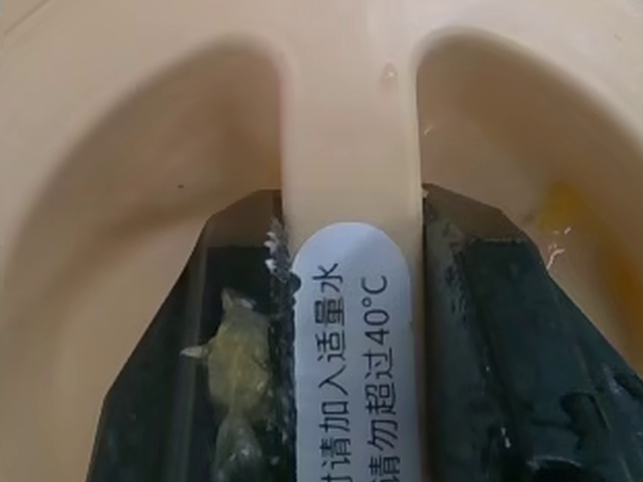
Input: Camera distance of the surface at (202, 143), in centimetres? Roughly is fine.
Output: It's 10 centimetres away.
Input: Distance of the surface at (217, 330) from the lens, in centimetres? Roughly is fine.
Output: It's roughly 7 centimetres from the lens.
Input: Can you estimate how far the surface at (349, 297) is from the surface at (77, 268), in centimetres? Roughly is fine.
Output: Just about 4 centimetres.
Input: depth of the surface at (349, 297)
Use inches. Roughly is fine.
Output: That's 3 inches.
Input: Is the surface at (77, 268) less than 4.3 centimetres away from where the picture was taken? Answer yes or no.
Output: no
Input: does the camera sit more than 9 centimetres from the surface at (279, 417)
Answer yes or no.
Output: no
